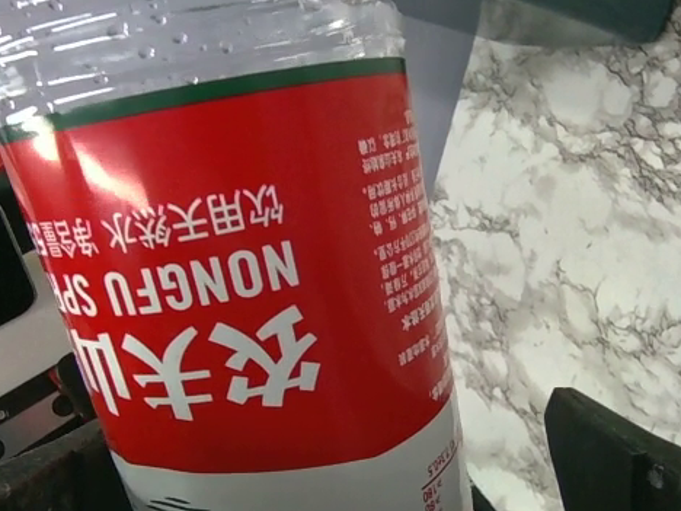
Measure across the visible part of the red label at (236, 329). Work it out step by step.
True size ≈ 4.9 cm
Opposite edges: (204, 100), (257, 470)
Apparent size = sqrt((257 - 204)^2 + (470 - 100)^2) = 374 px
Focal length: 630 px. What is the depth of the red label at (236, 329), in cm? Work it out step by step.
Depth = focal length * true size / apparent size = 630 * 4.9 / 374 = 8.3 cm
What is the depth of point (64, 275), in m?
0.083
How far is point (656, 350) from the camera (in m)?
0.417
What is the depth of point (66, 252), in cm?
8.2
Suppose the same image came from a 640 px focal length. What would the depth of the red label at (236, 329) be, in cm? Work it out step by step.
Depth = focal length * true size / apparent size = 640 * 4.9 / 374 = 8.4 cm
